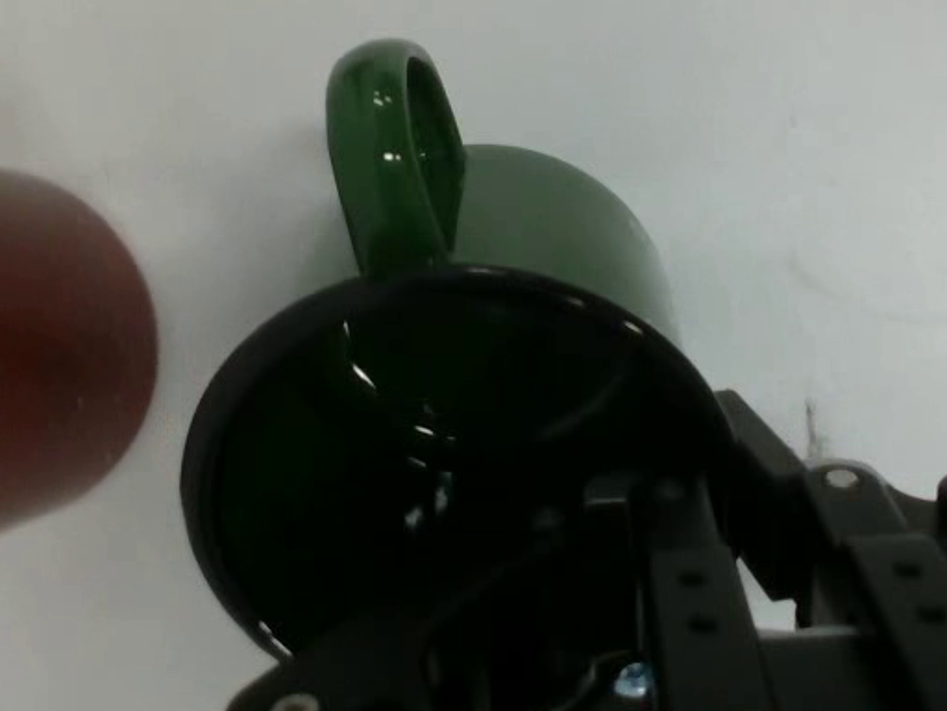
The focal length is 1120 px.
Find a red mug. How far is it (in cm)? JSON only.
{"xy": [43, 319], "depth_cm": 21.9}
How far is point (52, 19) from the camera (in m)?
0.269
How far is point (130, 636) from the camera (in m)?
0.277
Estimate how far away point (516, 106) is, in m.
0.260
